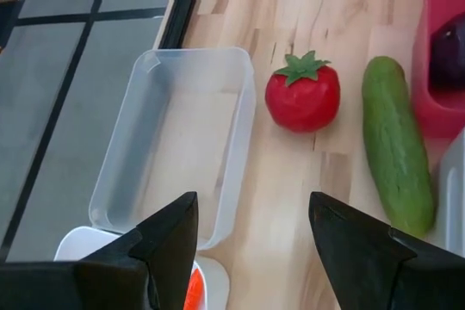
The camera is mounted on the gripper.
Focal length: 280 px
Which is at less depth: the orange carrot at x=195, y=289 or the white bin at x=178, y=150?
The orange carrot
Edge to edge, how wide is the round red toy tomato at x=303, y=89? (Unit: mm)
64 millimetres
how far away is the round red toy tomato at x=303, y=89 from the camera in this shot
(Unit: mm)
232 millimetres
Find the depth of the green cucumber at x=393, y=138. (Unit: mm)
221 millimetres
